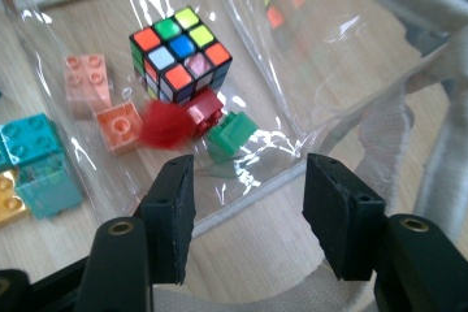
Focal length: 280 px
A gripper closing on the green block near (228, 135) needs an opening of about 3 cm.
The green block near (228, 135) sits 23 cm from the camera.
